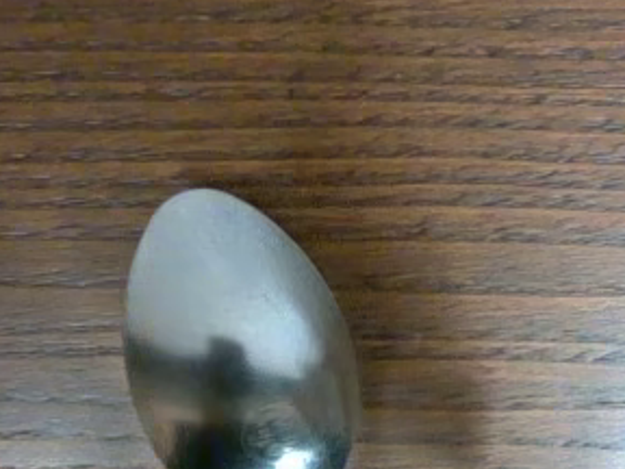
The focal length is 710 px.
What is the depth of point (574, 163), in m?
0.088
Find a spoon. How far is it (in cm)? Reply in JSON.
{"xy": [239, 348], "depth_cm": 8.9}
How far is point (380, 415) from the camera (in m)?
0.102
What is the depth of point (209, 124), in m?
0.086
